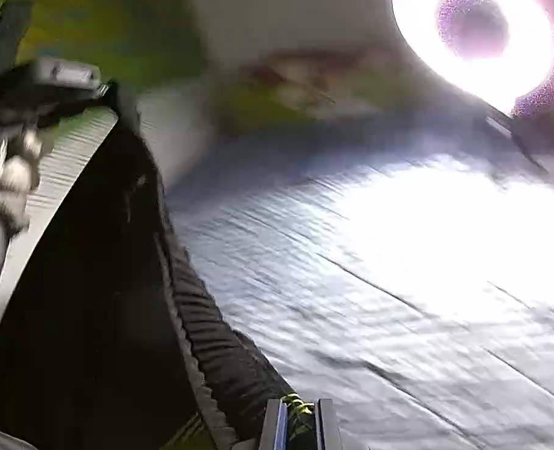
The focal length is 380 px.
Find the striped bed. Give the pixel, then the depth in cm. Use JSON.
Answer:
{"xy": [480, 317], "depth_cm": 38.7}

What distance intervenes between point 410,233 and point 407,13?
450 millimetres

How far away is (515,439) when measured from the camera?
0.770ft

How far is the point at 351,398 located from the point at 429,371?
8.9 cm

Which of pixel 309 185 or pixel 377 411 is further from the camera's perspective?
pixel 309 185

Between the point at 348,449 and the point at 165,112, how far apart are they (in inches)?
67.39

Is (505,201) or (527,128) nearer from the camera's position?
(505,201)

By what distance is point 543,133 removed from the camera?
80.7 cm

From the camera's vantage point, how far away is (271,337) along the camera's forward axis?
481mm

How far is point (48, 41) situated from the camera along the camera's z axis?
0.973 meters

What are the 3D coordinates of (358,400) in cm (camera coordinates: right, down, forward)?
(8.5, 18.0, 35.2)

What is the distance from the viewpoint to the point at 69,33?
3.475ft

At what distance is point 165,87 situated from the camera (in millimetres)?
1612

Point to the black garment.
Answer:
[96, 317]

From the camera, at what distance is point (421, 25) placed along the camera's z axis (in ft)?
2.046

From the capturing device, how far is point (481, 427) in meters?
0.269

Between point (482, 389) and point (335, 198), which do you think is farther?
point (335, 198)

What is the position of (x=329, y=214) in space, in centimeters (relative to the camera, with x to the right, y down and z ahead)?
(10.1, -2.2, 72.9)

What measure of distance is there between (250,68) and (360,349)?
1.345 meters
